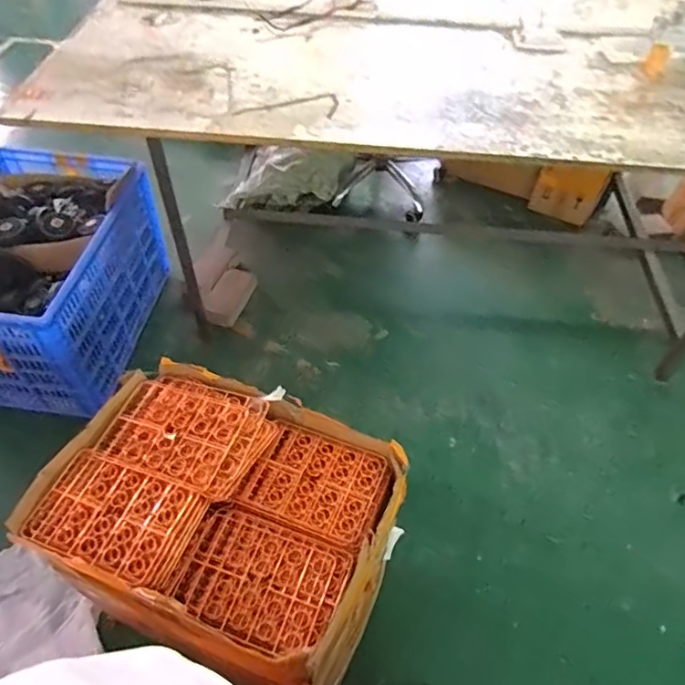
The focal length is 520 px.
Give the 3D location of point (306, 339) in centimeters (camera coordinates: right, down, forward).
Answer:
(-11.2, -0.2, 158.8)

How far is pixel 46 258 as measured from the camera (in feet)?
4.59

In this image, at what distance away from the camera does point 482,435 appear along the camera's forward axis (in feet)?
4.63

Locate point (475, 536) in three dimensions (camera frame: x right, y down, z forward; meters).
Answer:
(0.317, 0.466, 1.222)

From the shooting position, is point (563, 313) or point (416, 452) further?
point (563, 313)

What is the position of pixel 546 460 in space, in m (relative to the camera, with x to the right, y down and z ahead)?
(0.530, 0.311, 1.358)

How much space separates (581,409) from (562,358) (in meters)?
0.17

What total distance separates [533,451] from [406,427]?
0.34 m

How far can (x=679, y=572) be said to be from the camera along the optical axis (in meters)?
1.17

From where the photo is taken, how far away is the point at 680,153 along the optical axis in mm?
988

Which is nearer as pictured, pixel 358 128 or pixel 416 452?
pixel 358 128

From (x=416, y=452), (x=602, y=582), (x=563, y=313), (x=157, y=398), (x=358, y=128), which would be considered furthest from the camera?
(x=563, y=313)

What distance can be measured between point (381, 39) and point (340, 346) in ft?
2.54

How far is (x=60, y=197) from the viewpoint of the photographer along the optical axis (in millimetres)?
1440

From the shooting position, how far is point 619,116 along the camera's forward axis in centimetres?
107.6

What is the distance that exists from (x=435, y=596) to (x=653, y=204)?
1.61 meters

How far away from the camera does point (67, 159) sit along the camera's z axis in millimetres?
1528

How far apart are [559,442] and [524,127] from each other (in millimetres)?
785

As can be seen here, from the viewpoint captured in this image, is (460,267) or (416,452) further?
(460,267)

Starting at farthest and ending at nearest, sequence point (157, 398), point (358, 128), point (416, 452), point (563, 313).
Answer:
point (563, 313) → point (416, 452) → point (358, 128) → point (157, 398)

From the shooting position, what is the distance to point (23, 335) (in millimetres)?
1183

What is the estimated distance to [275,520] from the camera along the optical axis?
2.756ft

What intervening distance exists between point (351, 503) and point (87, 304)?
0.87 meters
